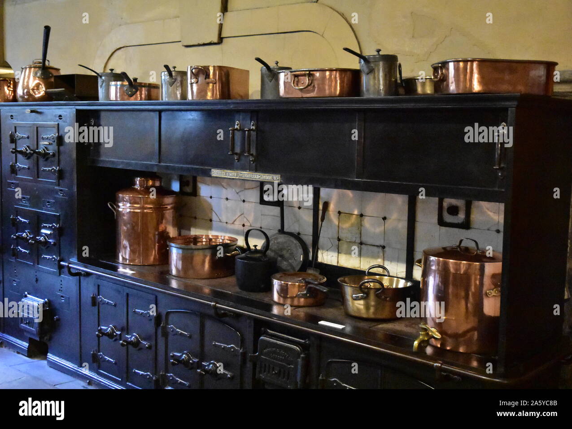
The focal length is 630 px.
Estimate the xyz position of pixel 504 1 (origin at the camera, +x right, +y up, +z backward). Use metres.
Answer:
(1.11, 1.08, -3.22)

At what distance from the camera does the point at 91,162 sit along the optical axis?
4.60 metres

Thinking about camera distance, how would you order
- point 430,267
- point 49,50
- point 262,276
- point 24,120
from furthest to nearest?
point 49,50 > point 24,120 > point 262,276 > point 430,267

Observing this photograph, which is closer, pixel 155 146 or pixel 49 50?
pixel 155 146

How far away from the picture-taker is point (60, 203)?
475 centimetres

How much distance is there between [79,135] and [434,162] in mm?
2794

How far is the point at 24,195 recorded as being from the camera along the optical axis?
5.08 m

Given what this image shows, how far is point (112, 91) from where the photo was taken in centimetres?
430

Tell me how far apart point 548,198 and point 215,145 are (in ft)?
6.15

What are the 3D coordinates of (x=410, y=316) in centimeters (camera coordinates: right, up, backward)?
(66, -54, -336)

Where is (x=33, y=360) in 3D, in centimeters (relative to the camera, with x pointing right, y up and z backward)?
(-203, -118, -512)

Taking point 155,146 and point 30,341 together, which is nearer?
point 155,146

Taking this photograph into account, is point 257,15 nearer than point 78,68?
Yes

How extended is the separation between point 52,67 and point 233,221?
1.95m

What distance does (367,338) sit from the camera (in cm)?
303

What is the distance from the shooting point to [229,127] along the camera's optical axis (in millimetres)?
3702

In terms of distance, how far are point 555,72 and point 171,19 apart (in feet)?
9.53

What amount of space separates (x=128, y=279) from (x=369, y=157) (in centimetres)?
194

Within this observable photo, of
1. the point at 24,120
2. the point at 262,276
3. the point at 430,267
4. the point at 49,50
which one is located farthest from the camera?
the point at 49,50

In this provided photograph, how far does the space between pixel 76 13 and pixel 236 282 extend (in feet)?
10.7

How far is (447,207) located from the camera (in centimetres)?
344

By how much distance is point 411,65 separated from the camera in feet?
11.7

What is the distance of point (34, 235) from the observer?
500 centimetres
